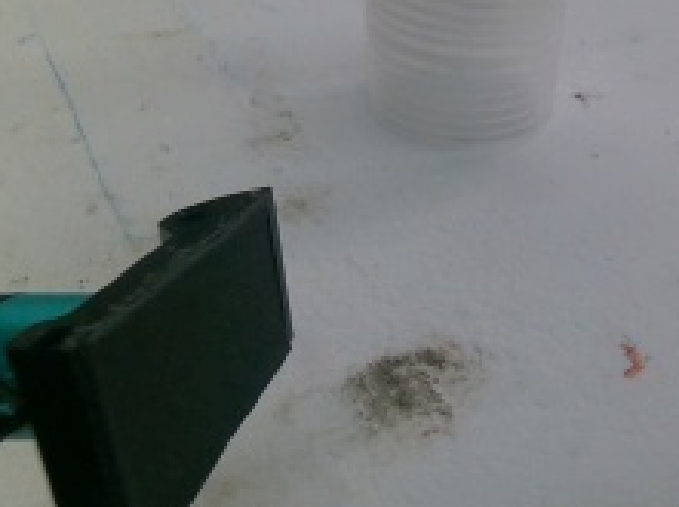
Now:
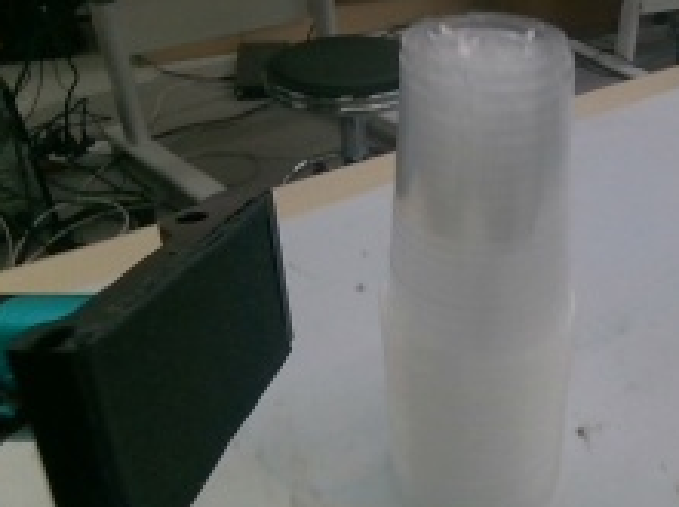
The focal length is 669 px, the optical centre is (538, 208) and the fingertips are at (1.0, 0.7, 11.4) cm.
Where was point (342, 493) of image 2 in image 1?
[308, 102]
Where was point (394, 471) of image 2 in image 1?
[368, 96]
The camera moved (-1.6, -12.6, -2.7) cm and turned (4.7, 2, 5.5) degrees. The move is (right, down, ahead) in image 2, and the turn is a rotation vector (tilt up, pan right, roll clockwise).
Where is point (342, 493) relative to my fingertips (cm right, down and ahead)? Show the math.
Match in image 1: (308, 102)
Lens distortion: small
Corrected for the turn = (308, 102) rotated by (-4.7, -2, -5.5) degrees = (277, 180)
Disparity in y = 180 − 493 = -313 px
Pixels from centre = 180 − 208 = -28 px
Depth = (focal length × move down − pixels from centre × move ahead) ÷ disparity = (669 × (-12.6) − (-28) × (-2.7)) ÷ (-313) = (-8429.4 − 75.6) ÷ (-313) = -8505 ÷ (-313) = 27.2 cm
Right of the camera = (x − centre x) × depth ÷ focal length = (342 − 538) × 27.2 ÷ 669 = -8.0 cm
Down from the camera = (y − centre y) × depth ÷ focal length = (493 − 208) × 27.2 ÷ 669 = 11.6 cm
From the fingertips = (right, down, depth) − fingertips = (-8.0, 11.6, 27.2) − (1.0, 0.7, 11.4) = (-9.0, 10.9, 15.8) cm
Between the fingers? no
